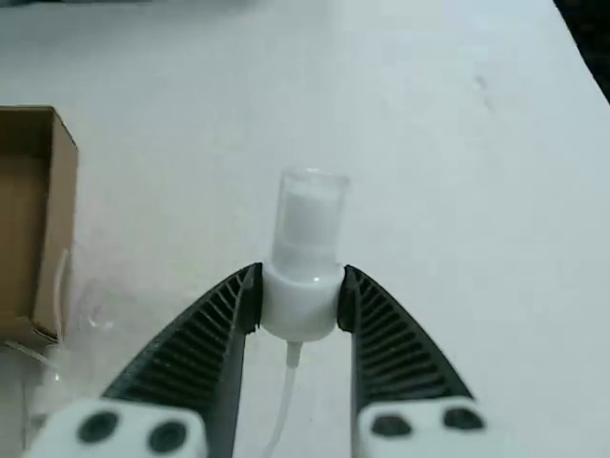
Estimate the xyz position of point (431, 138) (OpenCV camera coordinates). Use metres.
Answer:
(0.116, -0.088, 0.420)

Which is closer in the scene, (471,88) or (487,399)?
(487,399)

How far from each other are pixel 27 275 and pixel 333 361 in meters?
0.231

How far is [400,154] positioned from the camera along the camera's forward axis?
0.405 metres

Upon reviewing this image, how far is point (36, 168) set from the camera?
354mm

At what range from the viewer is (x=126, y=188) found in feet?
1.153

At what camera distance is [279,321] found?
134mm

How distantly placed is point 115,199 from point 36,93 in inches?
5.67

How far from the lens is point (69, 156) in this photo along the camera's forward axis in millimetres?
335

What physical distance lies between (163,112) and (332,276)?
0.322 metres

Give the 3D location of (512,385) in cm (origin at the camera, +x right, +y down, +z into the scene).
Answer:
(14.7, 11.5, 31.8)

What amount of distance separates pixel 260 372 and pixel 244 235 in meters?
0.108

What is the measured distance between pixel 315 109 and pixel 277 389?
0.853 ft

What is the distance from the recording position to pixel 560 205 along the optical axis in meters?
0.403

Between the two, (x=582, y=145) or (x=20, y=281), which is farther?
(x=582, y=145)

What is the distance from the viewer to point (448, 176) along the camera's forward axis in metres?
0.400

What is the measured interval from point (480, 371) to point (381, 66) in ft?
1.047

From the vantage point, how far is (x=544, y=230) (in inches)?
15.25

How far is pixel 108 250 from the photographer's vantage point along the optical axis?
32.4cm

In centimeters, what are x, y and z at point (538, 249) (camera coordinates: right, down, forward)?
(19.7, 1.8, 37.7)

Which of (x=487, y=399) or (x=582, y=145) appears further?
(x=582, y=145)
